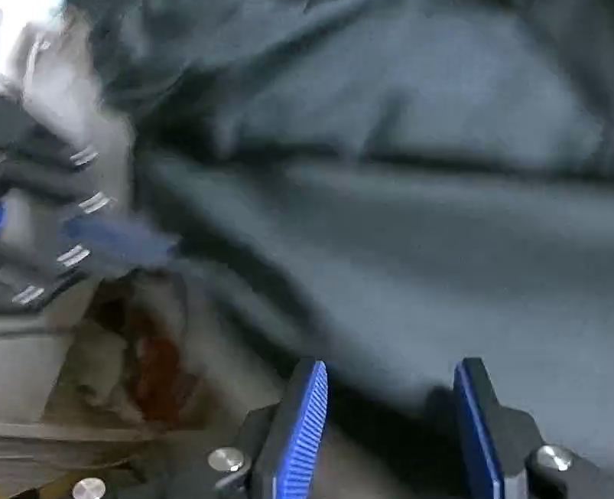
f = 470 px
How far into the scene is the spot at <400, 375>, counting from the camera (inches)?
Maybe 5.2in.
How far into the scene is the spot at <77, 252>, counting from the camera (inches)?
Maybe 6.6in.
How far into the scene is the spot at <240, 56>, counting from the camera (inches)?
Maybe 7.9in.
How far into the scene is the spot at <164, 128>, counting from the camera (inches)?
Maybe 9.1in.
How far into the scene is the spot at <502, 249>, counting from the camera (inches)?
Maybe 5.8in.
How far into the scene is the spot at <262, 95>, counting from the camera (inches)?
Maybe 7.7in.
